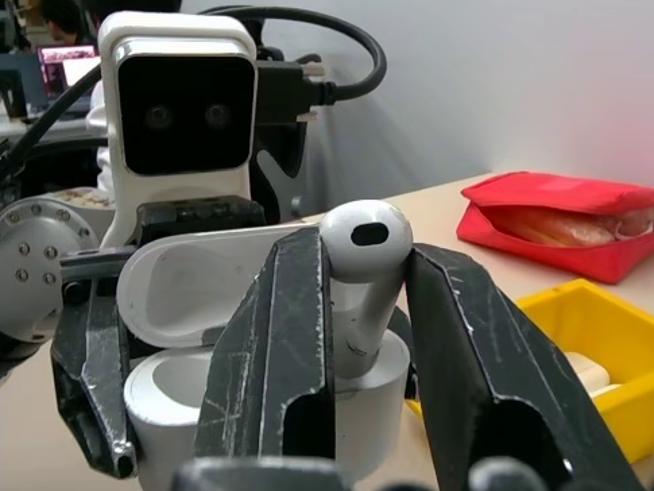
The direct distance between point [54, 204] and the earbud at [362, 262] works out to 0.191 m.
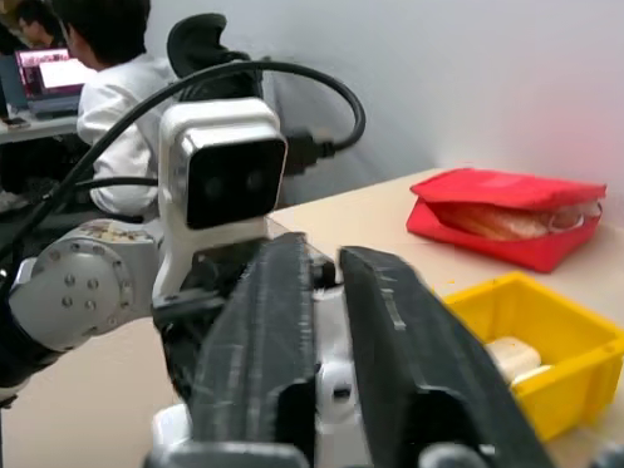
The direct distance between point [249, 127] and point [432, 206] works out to 0.539 m.
